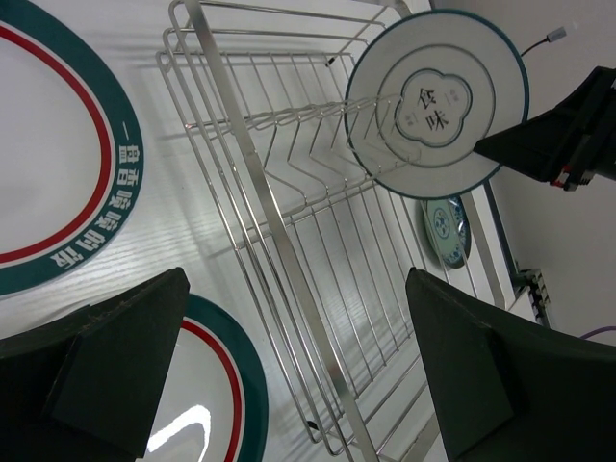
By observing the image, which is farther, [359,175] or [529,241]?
[529,241]

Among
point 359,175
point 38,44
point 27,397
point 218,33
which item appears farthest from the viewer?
point 359,175

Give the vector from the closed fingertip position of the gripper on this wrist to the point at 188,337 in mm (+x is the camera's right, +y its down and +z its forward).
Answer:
(-90, 64, 145)

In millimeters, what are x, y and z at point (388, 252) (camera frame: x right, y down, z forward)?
(104, 29, 512)

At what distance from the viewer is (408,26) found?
399 millimetres

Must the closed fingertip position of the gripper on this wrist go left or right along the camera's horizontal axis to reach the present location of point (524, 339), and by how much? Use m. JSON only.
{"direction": "right", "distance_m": 0.051}

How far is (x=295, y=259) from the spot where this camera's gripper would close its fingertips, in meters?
0.10

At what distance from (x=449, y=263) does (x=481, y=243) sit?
149mm

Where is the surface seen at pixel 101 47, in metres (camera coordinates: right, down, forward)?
(-0.164, -0.144, 0.292)

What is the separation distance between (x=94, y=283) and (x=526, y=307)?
860 millimetres

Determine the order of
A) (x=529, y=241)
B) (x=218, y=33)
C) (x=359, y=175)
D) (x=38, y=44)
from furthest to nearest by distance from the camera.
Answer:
1. (x=529, y=241)
2. (x=359, y=175)
3. (x=218, y=33)
4. (x=38, y=44)

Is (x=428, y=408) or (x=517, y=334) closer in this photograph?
(x=517, y=334)

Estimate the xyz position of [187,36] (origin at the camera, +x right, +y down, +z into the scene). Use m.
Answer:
(-0.115, -0.181, 0.347)

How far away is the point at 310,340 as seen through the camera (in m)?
0.39

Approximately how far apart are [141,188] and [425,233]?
1.416ft

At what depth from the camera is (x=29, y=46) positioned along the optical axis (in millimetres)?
252

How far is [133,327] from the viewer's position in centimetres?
10.7

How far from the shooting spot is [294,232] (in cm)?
39.9

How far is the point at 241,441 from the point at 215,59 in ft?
0.94

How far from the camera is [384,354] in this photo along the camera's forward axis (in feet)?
1.53

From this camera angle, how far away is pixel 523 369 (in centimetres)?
7.1

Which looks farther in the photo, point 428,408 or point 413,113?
point 428,408

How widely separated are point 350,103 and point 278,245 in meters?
0.25

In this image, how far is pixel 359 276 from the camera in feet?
1.51

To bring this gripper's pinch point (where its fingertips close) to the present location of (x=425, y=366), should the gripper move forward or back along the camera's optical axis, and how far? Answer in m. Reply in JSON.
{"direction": "back", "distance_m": 0.019}

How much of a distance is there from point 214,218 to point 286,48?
0.772 ft

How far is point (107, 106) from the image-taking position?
0.27m
